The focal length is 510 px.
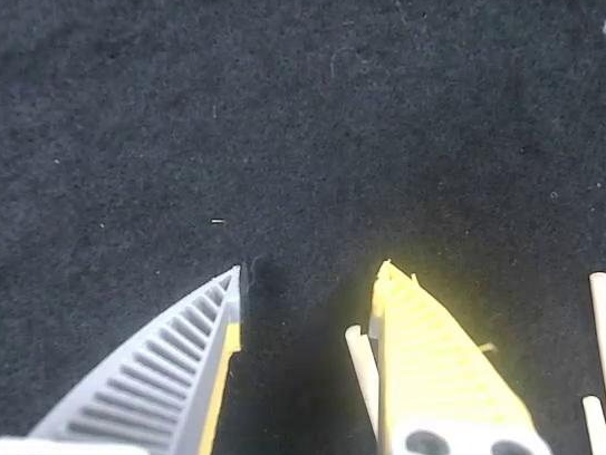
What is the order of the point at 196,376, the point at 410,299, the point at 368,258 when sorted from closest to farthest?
the point at 196,376 < the point at 410,299 < the point at 368,258

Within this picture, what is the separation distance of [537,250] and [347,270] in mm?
54

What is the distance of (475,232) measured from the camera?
13.9 centimetres

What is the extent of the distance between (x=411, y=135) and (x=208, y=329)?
7.1 cm

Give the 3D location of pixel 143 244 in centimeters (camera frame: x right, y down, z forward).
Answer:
(-3.9, 0.4, 12.5)

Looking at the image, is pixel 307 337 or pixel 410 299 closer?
pixel 410 299

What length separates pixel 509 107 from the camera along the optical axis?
13.4cm

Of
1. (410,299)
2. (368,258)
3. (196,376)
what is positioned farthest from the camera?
(368,258)

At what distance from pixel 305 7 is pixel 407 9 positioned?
0.085ft

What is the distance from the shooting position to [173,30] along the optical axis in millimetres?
117

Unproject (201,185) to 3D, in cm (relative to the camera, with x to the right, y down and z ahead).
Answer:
(-2.5, -1.0, 12.4)

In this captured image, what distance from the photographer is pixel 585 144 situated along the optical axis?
140 mm

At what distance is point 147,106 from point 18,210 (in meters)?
0.039

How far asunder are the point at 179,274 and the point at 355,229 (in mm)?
46

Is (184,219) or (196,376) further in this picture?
(184,219)

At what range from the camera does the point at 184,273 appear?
127mm

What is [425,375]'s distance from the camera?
0.091 metres

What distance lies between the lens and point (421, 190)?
0.440 feet

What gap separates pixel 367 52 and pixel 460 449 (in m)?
0.091

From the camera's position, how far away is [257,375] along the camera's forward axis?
0.442 ft

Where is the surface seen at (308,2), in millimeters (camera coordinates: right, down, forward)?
(1, -54, 121)

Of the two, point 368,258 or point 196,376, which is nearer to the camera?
point 196,376

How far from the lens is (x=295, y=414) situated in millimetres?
138
